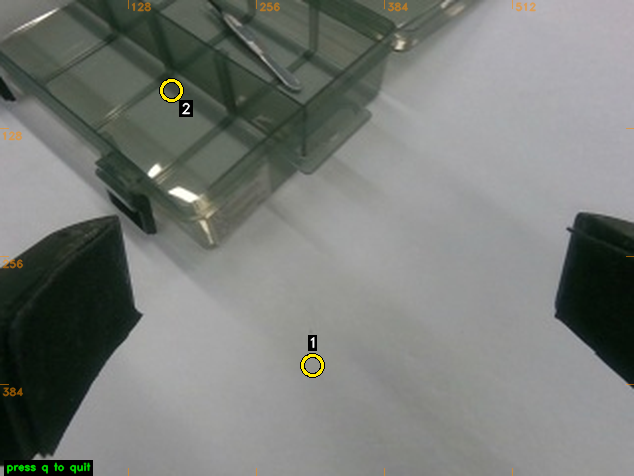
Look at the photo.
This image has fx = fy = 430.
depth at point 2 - 22.9 cm
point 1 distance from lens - 16.8 cm
